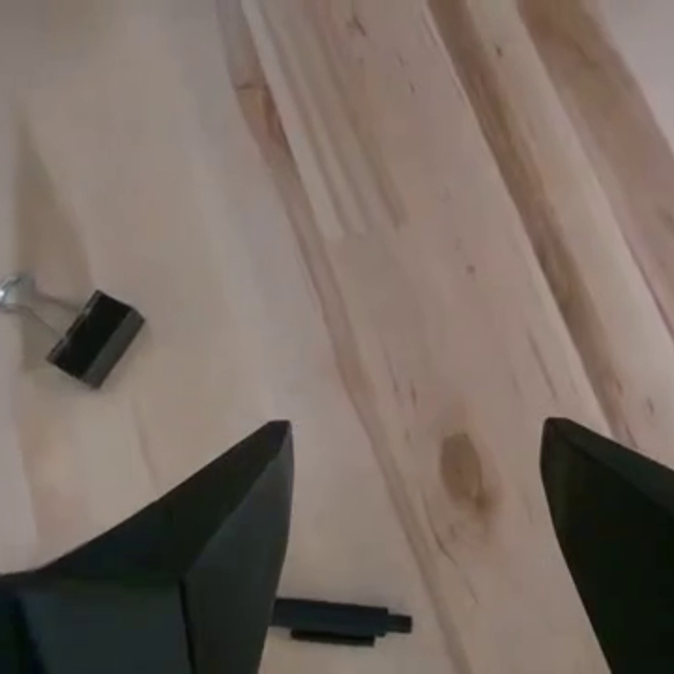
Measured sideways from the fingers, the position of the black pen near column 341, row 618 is 2 centimetres to the left.
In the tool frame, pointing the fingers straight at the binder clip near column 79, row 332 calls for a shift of 12 centimetres to the left and 2 centimetres down.
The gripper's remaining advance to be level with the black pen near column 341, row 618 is 7 centimetres.
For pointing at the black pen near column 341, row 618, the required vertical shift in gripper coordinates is down.
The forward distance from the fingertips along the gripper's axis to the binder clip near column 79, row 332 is 11 centimetres.
